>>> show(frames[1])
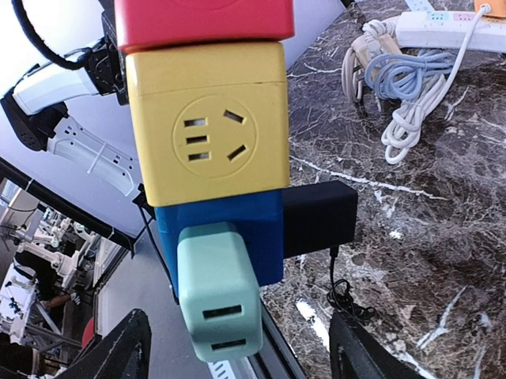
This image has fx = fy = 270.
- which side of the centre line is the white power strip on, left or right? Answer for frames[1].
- Right.
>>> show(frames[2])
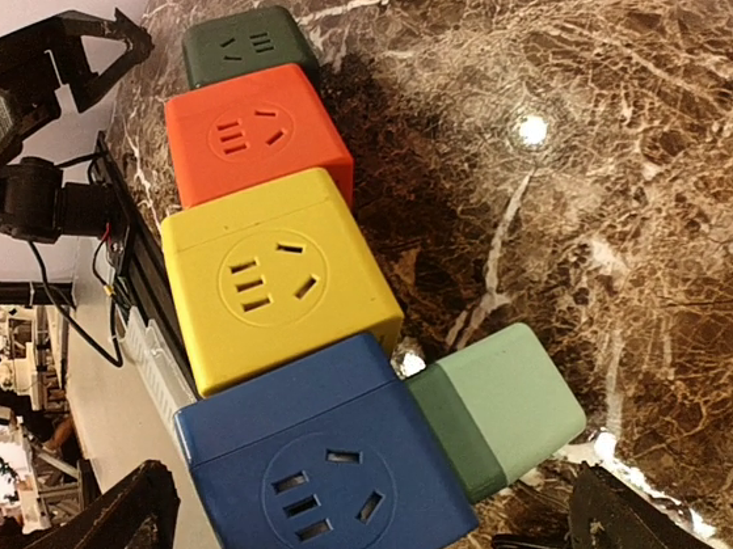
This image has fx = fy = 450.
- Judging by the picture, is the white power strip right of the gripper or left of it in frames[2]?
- Left.
